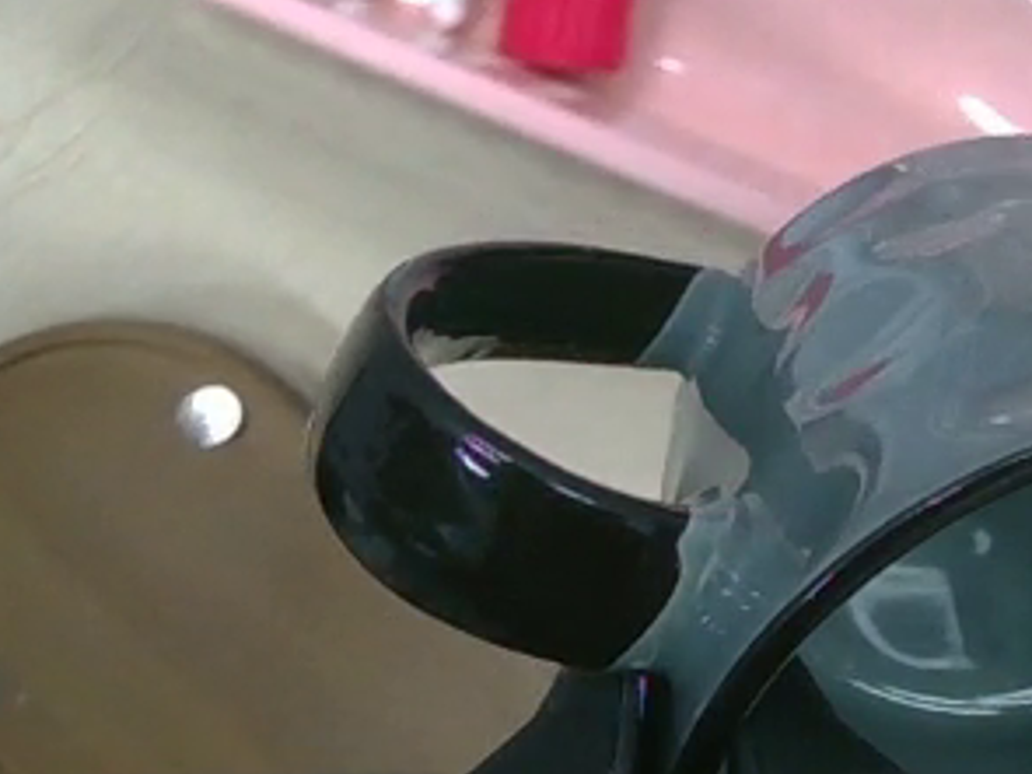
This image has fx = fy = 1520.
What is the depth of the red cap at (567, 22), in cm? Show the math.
True span: about 2.4 cm
Edges: (505, 14), (627, 30)
Span in the image = sqrt((627 - 505)^2 + (30 - 14)^2) = 123 px
Distance = focal length * true span / span in the image = 1520 * 2.4 / 123 = 29.7 cm
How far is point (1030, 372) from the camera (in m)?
0.11
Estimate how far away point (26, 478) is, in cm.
30.0
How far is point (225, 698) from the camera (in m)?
0.30
